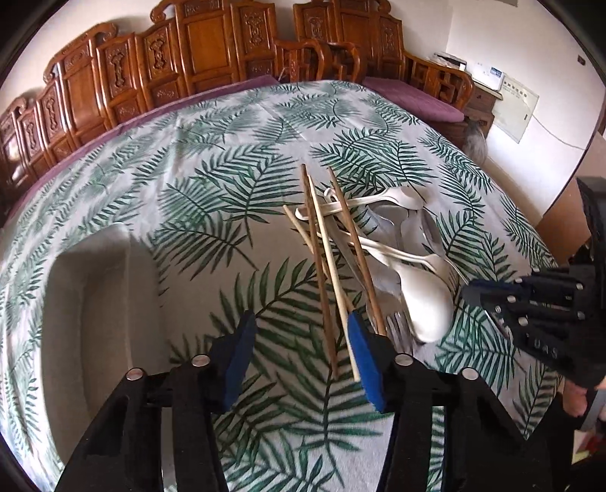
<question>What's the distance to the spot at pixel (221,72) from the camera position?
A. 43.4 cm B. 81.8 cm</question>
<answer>B</answer>
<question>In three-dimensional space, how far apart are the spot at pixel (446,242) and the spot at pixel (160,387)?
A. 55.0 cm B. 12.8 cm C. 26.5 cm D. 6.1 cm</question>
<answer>C</answer>
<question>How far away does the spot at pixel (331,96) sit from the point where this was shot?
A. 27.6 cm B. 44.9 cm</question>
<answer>B</answer>
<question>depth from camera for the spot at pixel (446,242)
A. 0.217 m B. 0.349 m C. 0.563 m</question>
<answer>A</answer>
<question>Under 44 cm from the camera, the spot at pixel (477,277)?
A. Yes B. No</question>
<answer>A</answer>
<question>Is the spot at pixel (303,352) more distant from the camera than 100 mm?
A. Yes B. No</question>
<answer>A</answer>
